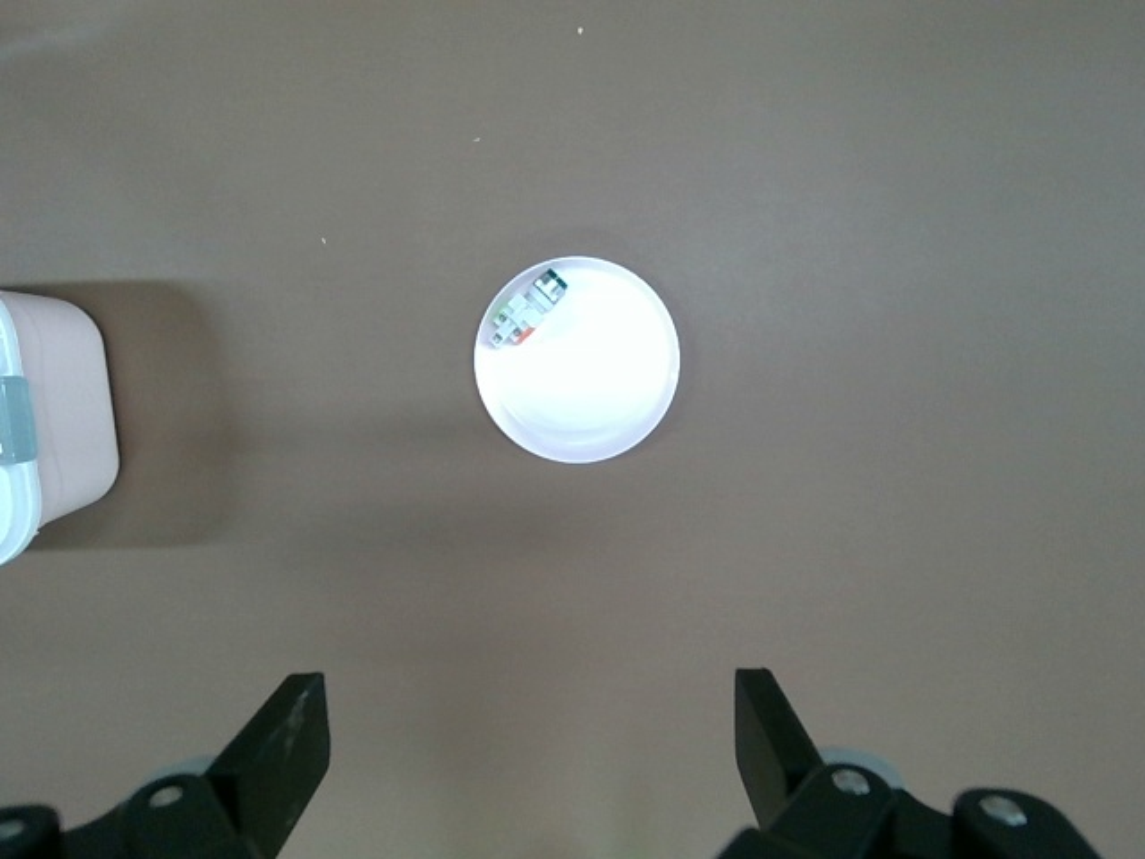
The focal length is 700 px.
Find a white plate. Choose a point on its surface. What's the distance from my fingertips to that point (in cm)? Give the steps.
Where the fingertips would meet: at (530, 684), depth: about 16.4 cm
White plate: at (609, 403), depth: about 64.0 cm
Ahead = object depth - fingertip depth = 64.0 - 16.4 = 47.6 cm
Right of the fingertips: about 4.1 cm
Down from the fingertips: about -8.6 cm
Straight-line distance = sqrt(ahead^2 + right^2 + down^2) = sqrt(47.6^2 + 4.1^2 + (-8.6)^2) = 48.5 cm
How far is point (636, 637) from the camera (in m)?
0.673
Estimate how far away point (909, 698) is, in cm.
67.0
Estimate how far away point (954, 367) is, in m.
0.624
